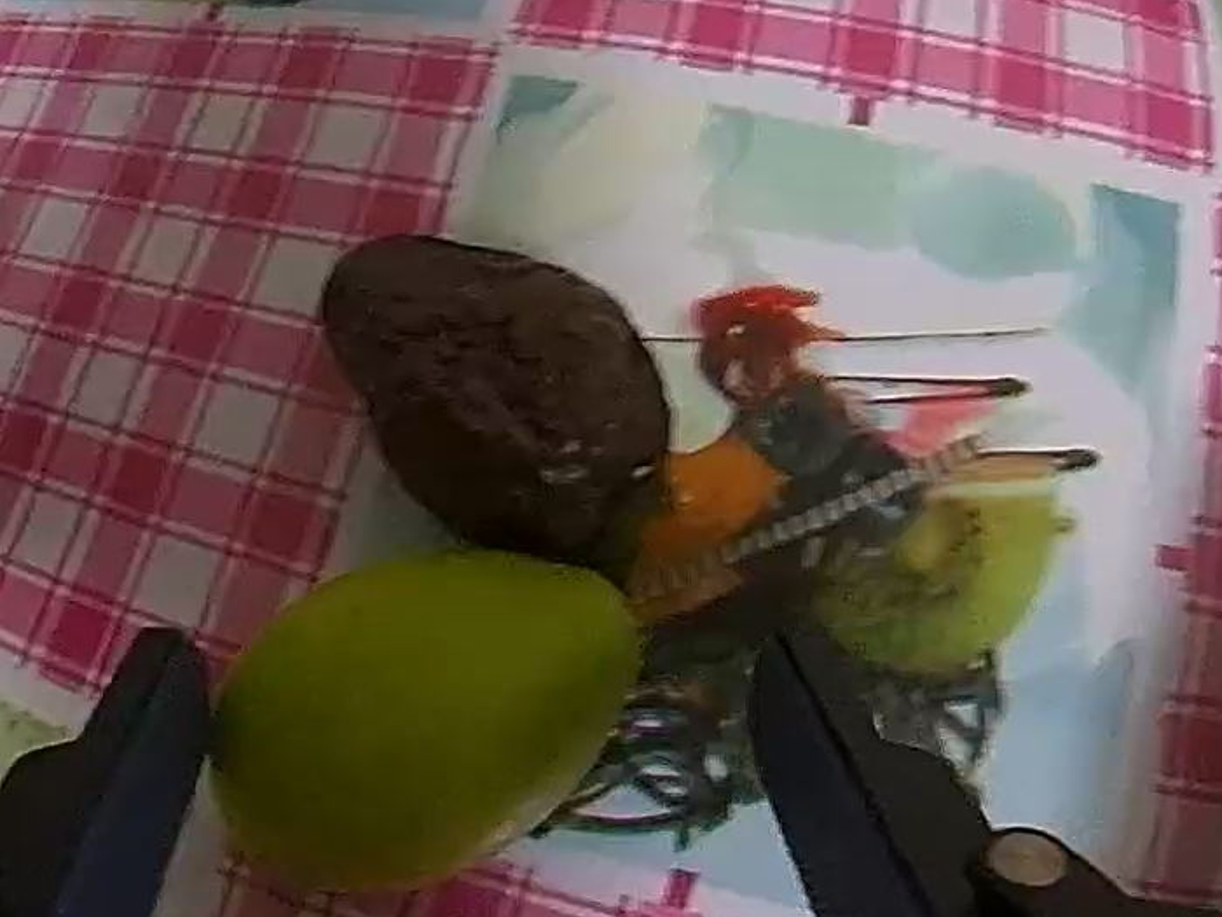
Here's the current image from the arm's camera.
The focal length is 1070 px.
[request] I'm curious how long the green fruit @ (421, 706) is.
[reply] My estimate is 5.3 centimetres.
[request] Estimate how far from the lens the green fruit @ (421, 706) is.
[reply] The camera is 11.0 centimetres from the green fruit @ (421, 706).
